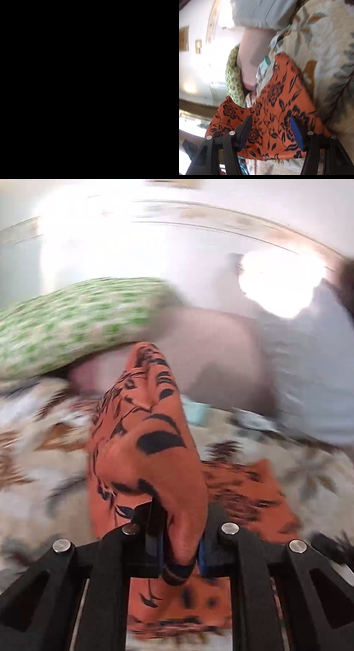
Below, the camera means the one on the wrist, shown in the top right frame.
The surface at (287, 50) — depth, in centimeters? About 24.8 cm
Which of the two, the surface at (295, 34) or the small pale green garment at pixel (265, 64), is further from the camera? The small pale green garment at pixel (265, 64)
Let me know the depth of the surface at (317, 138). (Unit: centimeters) About 5.6 cm
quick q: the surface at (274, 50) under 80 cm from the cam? Yes
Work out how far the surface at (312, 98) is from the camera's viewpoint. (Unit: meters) About 0.131 m
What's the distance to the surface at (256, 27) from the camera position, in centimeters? About 34.5 cm
